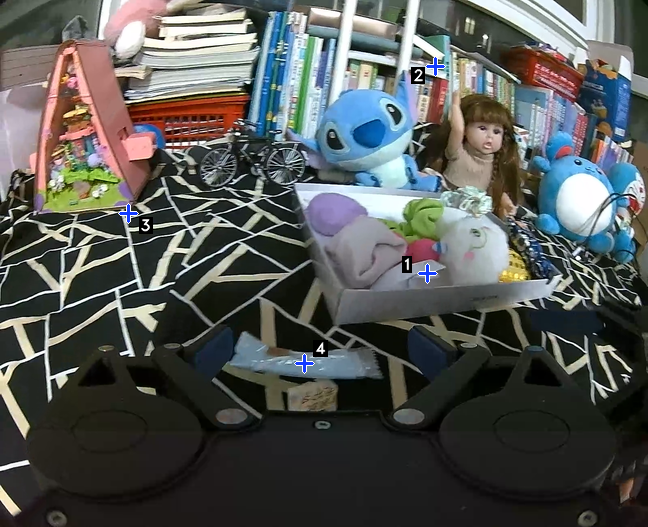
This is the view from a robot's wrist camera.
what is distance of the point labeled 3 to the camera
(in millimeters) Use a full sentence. The camera is separated from the point labeled 3 by 342 millimeters.
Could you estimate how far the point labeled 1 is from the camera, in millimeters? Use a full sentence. From the lens, the point labeled 1 is about 241 millimeters away.
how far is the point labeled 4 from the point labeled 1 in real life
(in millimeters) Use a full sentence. The estimated distance from the point labeled 4 to the point labeled 1 is 123 millimeters.
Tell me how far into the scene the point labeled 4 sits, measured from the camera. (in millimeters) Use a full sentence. The camera is separated from the point labeled 4 by 200 millimeters.
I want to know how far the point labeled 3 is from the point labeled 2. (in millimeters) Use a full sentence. The real-world distance between the point labeled 3 and the point labeled 2 is approximately 614 millimeters.
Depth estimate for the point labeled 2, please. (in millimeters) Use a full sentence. From the viewpoint of this photo, the point labeled 2 is 502 millimeters away.
